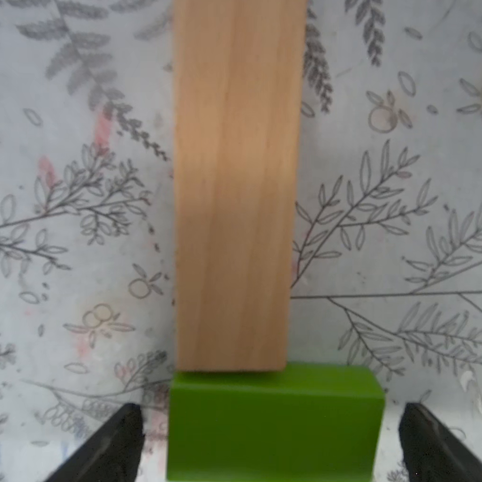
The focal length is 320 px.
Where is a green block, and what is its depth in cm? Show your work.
Position in the image: (290, 426)
Edges: (169, 420), (380, 425)
Apparent size = sqrt((380 - 169)**2 + (425 - 420)**2) = 211 px
Actual size ~ 5.9 cm
Depth = focal length * actual size / apparent size = 320 * 5.9 / 211 = 8.9 cm
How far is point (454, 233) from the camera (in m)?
0.10
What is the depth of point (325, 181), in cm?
9.3
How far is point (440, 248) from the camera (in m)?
0.10
